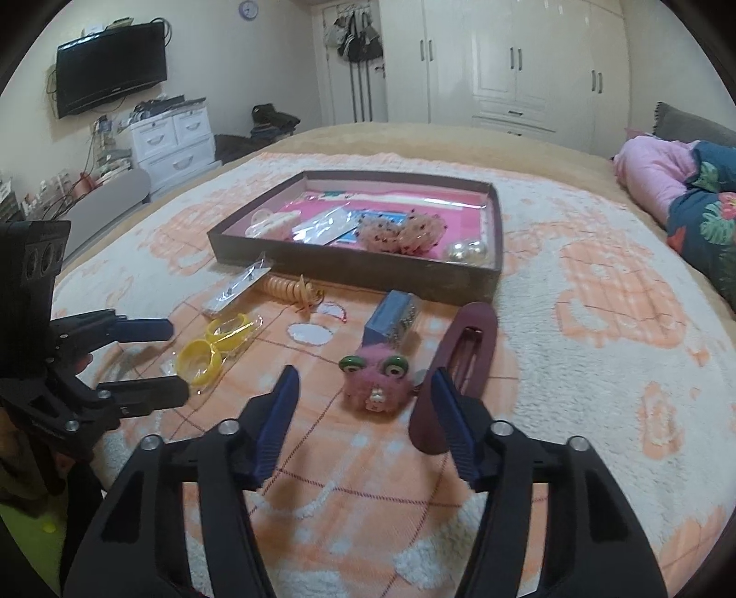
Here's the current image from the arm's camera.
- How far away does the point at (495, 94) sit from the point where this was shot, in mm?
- Approximately 1763 mm.
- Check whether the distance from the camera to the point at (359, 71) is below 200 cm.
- no
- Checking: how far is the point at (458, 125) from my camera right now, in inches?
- Depth: 82.1 in.
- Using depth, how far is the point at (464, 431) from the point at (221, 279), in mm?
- The distance is about 274 mm.
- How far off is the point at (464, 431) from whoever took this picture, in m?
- That's 0.075 m.
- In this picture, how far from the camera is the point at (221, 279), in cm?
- The camera is 27.1 cm from the point at (221, 279).
